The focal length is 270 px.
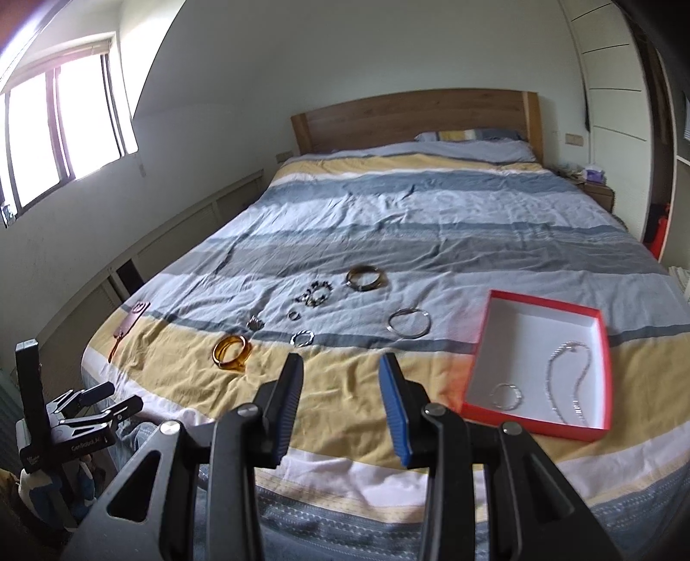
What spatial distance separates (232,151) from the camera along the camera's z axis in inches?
70.86

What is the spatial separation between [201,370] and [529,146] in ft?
6.33

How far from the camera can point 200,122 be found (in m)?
1.44

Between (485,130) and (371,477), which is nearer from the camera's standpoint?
(371,477)

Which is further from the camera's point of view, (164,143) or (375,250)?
(164,143)

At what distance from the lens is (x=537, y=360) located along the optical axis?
0.949ft

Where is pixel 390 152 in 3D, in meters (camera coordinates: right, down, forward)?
(0.298, -0.834, 1.427)

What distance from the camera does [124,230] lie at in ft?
3.59

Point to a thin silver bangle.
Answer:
[408, 323]

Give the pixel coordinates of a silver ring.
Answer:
(507, 395)

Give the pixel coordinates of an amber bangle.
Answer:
(231, 352)

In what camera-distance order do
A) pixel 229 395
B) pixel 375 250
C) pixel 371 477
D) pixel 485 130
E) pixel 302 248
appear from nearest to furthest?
pixel 371 477
pixel 229 395
pixel 375 250
pixel 302 248
pixel 485 130

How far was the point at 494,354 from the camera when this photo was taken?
0.32 meters

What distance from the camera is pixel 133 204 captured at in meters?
1.12

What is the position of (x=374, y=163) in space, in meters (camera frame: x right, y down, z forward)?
(0.191, -0.734, 1.401)

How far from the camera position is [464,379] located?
0.31 m

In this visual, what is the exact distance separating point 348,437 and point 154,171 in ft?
5.71

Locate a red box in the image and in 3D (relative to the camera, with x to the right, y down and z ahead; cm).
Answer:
(479,353), at (18.4, 8.4, 31.4)

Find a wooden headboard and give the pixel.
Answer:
(413, 116)

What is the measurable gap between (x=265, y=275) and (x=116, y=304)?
1.18 meters

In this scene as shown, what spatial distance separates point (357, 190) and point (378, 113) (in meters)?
0.94

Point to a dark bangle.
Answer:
(365, 278)

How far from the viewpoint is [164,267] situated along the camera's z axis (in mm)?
1383
